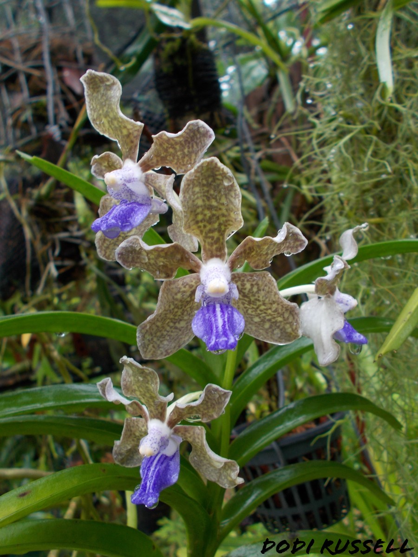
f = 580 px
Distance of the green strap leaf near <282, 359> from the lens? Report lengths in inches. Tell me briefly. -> From the viewpoint of this photo, the green strap leaf near <282, 359> is 8.6 in away.
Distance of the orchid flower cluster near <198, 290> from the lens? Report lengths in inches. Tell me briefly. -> From the viewpoint of this photo, the orchid flower cluster near <198, 290> is 7.0 in away.
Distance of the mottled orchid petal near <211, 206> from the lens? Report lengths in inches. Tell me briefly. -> From the viewpoint of this photo, the mottled orchid petal near <211, 206> is 6.9 in away.
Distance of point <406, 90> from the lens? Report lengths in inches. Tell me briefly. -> From the viewpoint of this photo, point <406, 90> is 11.3 in away.
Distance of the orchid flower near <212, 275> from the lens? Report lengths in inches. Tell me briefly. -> From the viewpoint of this photo, the orchid flower near <212, 275> is 7.0 in away.
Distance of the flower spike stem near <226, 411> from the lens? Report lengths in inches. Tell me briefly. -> From the viewpoint of this photo, the flower spike stem near <226, 411> is 7.7 in away.
